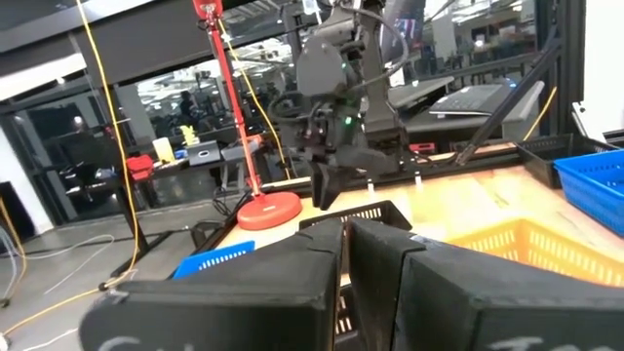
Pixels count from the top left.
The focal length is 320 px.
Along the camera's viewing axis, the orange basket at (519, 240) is 14.8 inches out.
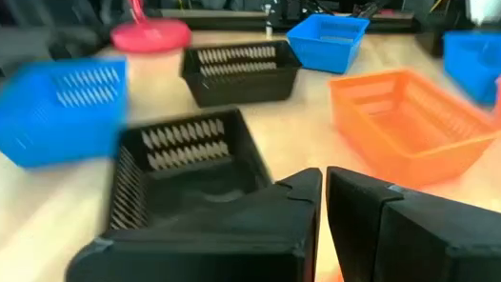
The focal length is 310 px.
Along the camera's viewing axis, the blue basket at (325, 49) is 19.5 inches out.
